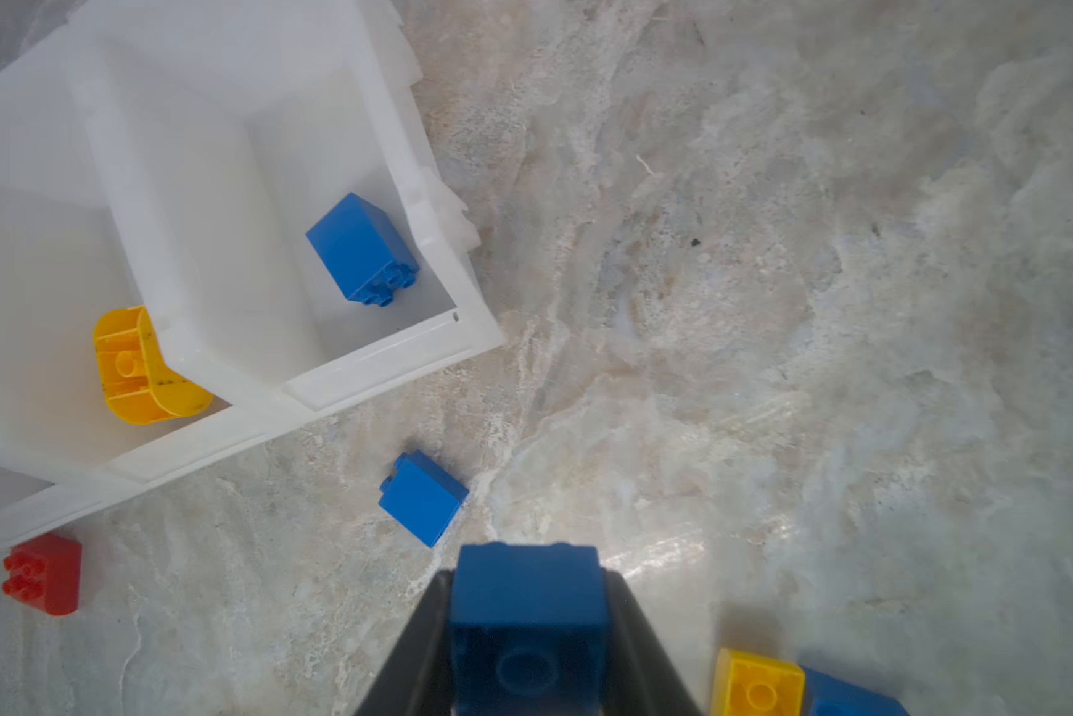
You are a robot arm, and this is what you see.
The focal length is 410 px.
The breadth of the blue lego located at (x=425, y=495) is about 3.9 centimetres.
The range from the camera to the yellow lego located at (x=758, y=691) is 19.4 centimetres.
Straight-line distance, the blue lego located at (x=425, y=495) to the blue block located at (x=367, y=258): 11.9 centimetres.
